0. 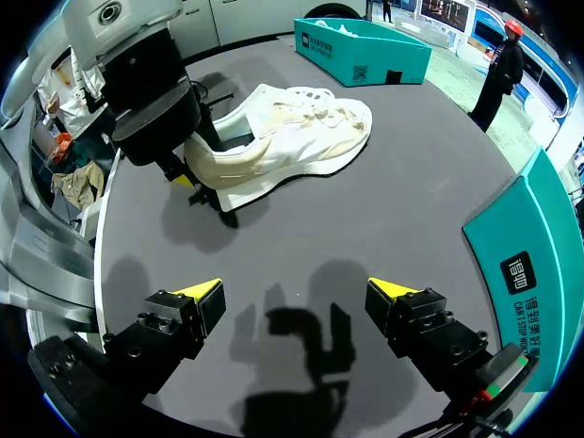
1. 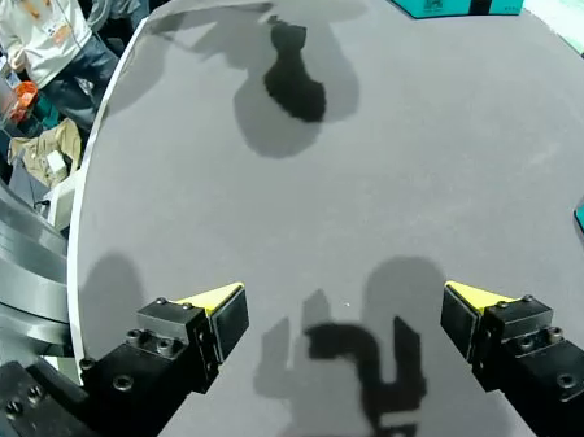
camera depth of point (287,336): 21.7 centimeters
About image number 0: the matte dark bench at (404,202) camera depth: 25.3 centimeters
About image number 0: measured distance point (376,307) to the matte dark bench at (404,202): 20.3 centimeters
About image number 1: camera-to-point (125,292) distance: 27.1 centimeters
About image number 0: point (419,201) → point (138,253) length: 44.3 centimeters
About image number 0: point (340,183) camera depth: 27.4 centimeters
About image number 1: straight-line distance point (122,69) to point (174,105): 33.1 centimeters
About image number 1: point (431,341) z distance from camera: 18.6 centimeters
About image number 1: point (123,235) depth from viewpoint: 30.1 centimeters
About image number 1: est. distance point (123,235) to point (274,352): 23.0 centimeters
